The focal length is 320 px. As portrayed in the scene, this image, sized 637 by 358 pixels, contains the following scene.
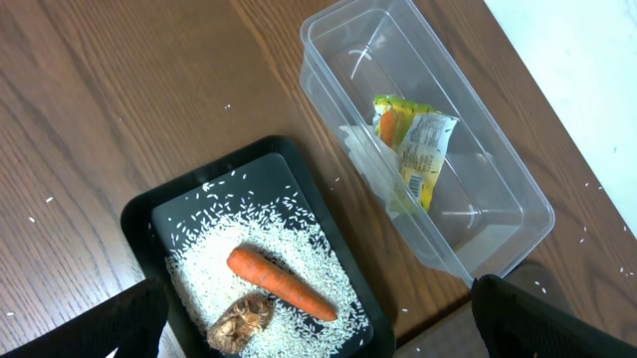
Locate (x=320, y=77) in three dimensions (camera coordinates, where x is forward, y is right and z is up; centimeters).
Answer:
(32.6, 0.0, 10.4)

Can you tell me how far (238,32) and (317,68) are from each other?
0.147 m

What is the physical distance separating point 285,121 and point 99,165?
0.687 ft

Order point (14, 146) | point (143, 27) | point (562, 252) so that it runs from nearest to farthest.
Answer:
point (14, 146) < point (143, 27) < point (562, 252)

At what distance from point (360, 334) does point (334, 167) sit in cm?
19.9

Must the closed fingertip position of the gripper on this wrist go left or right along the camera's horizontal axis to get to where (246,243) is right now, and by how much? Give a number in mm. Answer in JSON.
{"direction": "left", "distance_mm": 82}

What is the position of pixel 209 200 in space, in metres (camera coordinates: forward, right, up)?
(0.359, -0.123, -0.023)

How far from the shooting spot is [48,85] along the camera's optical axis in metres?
0.346

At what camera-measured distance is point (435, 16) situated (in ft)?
1.550

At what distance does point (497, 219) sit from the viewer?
399mm

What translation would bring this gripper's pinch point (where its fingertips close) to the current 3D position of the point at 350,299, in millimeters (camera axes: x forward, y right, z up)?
(280, 36, -106)

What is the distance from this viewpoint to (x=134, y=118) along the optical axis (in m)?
0.359

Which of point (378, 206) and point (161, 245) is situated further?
point (378, 206)

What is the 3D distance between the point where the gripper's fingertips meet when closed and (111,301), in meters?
0.052

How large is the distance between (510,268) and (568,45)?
327 millimetres

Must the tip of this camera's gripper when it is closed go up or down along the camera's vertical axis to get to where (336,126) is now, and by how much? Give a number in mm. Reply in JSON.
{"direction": "up", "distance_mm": 97}

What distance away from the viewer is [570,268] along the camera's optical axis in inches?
17.84

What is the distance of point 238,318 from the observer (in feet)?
1.082

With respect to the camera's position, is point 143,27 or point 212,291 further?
point 143,27

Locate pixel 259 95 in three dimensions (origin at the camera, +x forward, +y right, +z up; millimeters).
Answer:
(395, -75, 102)

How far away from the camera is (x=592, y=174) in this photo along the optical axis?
19.22 inches

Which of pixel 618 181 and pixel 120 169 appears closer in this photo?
pixel 120 169

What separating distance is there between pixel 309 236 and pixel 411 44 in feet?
0.832

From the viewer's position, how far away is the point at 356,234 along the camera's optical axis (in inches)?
15.49

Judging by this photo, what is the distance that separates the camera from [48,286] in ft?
1.041

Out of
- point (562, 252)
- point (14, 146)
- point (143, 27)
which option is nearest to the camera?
point (14, 146)

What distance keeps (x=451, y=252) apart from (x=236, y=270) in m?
0.216
